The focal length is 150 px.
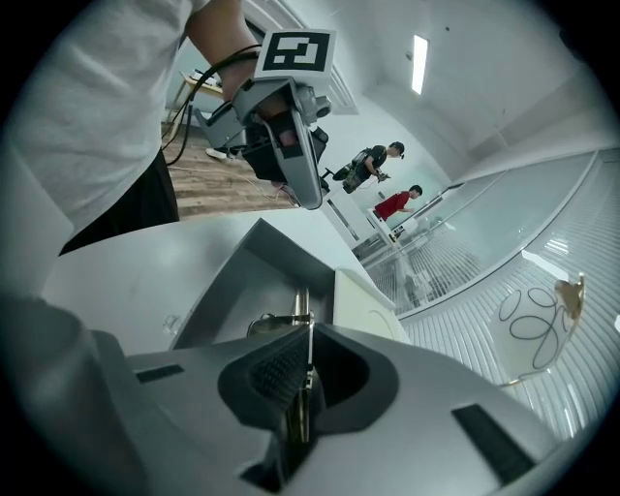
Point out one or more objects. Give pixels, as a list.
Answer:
- container (228,290)

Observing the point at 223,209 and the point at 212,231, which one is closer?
the point at 212,231

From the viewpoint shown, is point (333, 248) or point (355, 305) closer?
point (355, 305)

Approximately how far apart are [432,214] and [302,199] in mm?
2306

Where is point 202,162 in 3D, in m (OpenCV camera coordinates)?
(-1.215, -0.976, 1.256)

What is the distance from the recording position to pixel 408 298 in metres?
0.743

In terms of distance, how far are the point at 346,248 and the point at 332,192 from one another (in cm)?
53.6

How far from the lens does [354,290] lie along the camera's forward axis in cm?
18.1

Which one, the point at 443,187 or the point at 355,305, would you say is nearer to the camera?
the point at 355,305

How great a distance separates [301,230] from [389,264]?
1.382 metres

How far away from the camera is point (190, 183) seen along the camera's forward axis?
103.5 cm

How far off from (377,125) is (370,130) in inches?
7.61

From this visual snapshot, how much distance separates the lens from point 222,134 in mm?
121

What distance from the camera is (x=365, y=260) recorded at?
207.4 centimetres

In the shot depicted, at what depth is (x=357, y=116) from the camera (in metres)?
2.571

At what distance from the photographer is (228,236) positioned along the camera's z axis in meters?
0.190

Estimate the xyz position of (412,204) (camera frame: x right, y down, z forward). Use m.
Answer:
(2.110, -0.956, 2.676)

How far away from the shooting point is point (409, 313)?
0.586 meters
